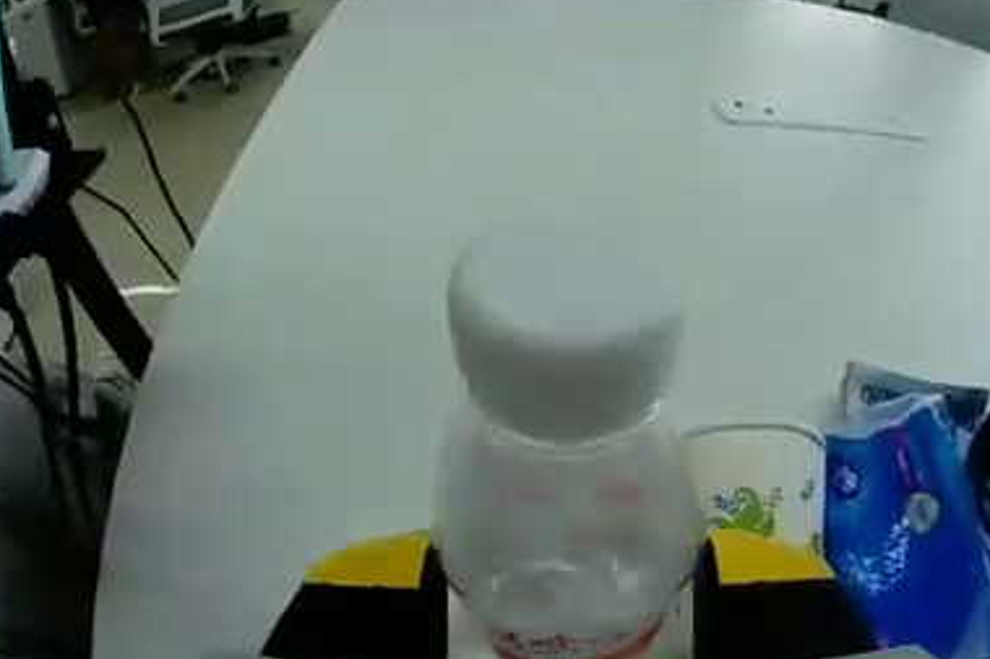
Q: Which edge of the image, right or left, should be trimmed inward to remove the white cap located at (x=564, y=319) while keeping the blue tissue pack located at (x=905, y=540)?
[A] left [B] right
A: A
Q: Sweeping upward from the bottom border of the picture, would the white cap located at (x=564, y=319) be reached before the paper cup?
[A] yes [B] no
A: B
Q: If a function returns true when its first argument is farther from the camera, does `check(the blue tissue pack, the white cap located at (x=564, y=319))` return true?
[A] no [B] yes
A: B
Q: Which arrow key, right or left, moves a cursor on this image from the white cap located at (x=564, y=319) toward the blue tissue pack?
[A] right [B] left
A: A
